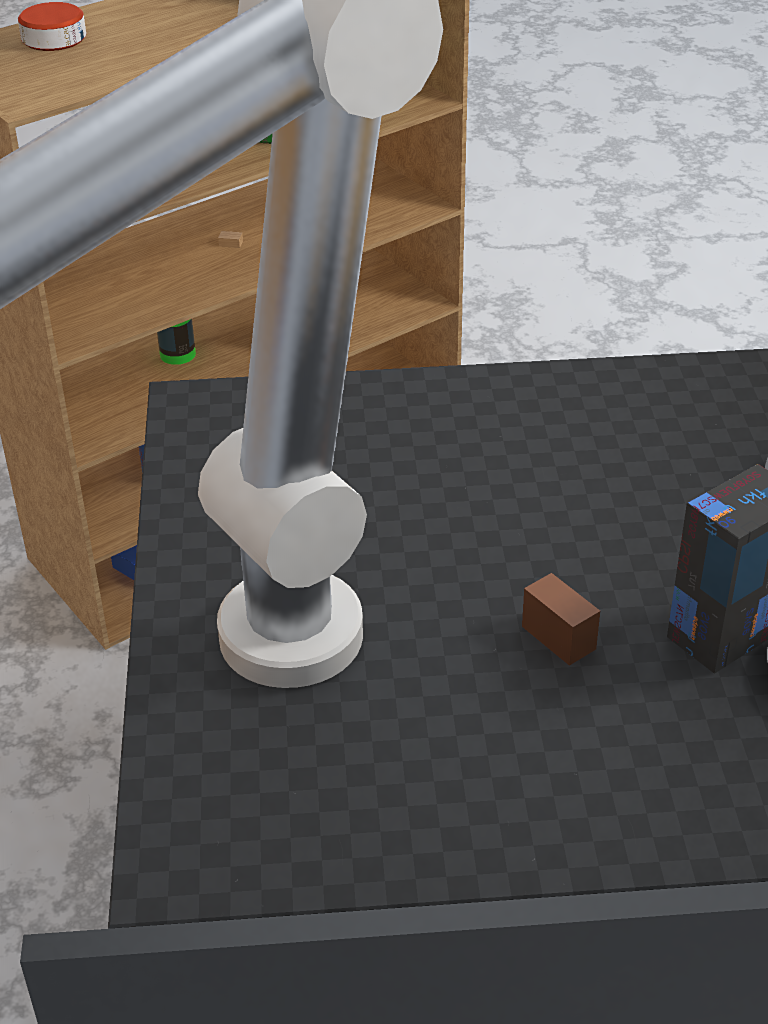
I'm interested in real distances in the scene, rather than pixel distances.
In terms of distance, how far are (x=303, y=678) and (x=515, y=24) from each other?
3236 millimetres

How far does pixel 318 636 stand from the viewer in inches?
57.25

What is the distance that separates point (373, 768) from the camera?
1373 mm

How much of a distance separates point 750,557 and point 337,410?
40.0cm

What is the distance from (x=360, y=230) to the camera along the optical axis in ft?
4.015

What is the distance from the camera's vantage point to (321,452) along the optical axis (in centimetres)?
132.6

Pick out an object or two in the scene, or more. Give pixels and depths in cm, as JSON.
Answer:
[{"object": "block", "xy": [560, 618], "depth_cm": 144.7}]

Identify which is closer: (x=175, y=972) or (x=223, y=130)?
(x=175, y=972)

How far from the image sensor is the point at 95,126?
1.033 m

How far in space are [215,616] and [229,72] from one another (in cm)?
62.2

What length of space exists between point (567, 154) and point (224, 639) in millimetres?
2474

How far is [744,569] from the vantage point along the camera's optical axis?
1.384 metres

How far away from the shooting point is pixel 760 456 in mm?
1716

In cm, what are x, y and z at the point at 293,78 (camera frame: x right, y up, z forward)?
(-6.5, 31.2, 109.3)

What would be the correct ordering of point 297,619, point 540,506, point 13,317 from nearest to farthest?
point 297,619, point 540,506, point 13,317

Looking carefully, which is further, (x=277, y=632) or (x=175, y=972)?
(x=277, y=632)

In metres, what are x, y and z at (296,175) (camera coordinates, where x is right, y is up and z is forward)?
(-0.068, 0.262, 1.180)

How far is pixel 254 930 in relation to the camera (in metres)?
0.957
